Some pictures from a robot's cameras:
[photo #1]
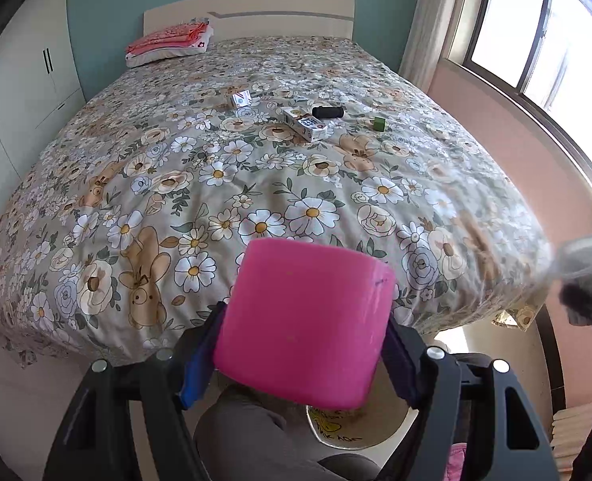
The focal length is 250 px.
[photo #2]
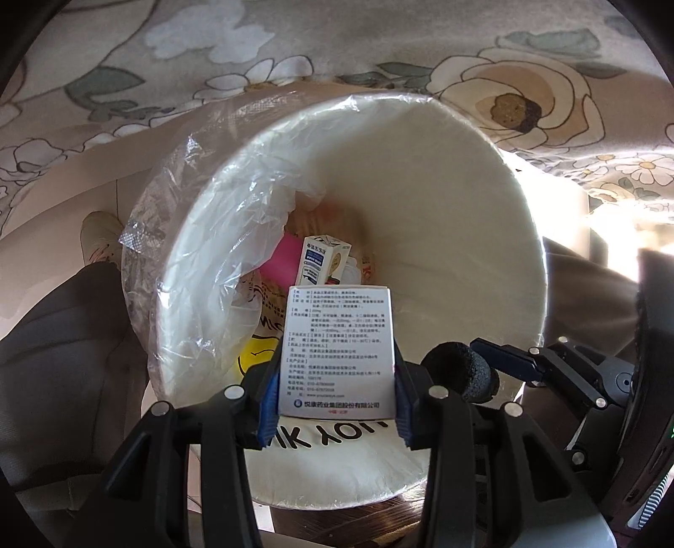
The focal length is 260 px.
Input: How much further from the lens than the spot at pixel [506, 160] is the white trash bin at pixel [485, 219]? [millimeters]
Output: Approx. 48 millimeters.
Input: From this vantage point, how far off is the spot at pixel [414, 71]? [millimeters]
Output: Approx. 73 millimeters.
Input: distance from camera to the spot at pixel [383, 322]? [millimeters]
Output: Approx. 100 millimeters.
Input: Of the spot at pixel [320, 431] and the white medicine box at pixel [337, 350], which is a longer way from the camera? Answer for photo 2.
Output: The spot at pixel [320, 431].
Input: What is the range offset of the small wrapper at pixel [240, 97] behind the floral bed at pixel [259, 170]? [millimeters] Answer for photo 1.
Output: Approx. 138 millimeters.
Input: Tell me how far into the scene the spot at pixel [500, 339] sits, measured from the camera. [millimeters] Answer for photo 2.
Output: Approx. 185 millimeters.
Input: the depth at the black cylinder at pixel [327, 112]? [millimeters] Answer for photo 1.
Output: Approx. 593 millimeters.
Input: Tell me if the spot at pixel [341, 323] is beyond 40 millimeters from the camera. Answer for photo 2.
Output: Yes.
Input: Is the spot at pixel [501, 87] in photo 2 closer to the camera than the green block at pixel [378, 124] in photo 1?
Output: Yes.
